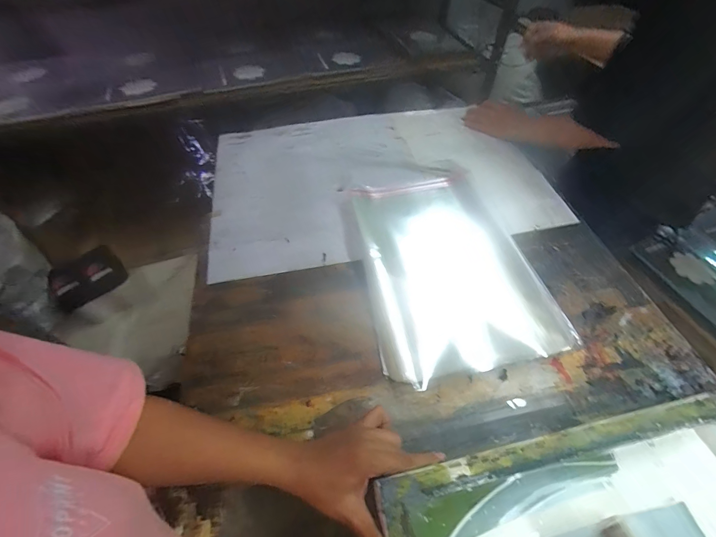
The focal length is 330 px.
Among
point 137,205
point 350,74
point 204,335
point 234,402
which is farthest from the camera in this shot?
point 137,205

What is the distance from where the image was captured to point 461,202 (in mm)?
647

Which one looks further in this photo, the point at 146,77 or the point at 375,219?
the point at 146,77

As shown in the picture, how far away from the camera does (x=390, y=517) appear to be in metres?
0.33

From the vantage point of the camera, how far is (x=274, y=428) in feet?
1.44

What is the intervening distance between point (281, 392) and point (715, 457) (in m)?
0.54

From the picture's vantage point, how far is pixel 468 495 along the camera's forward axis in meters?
0.37

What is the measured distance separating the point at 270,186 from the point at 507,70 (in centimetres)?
147.7

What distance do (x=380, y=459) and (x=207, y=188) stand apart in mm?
1855

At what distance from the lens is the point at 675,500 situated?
382mm

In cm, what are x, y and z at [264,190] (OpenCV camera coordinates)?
(-19.5, -16.3, 70.2)

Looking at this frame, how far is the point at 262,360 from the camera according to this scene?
0.50 meters

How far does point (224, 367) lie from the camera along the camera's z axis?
48.8 centimetres

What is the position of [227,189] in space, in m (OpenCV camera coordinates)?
(-0.275, -0.168, 0.708)

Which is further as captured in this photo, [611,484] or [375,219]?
[375,219]

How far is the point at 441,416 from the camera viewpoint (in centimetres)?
45.0

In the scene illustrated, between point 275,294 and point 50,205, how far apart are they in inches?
55.17

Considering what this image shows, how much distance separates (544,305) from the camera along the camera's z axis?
1.708 ft

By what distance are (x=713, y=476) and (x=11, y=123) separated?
1.86m

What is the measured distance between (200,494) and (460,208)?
1.929 ft

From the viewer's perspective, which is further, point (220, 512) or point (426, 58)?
point (426, 58)

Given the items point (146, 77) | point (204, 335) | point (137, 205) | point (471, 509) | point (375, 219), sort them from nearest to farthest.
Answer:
1. point (471, 509)
2. point (204, 335)
3. point (375, 219)
4. point (146, 77)
5. point (137, 205)

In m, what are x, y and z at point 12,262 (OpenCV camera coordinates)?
(-1.192, -0.020, 1.155)
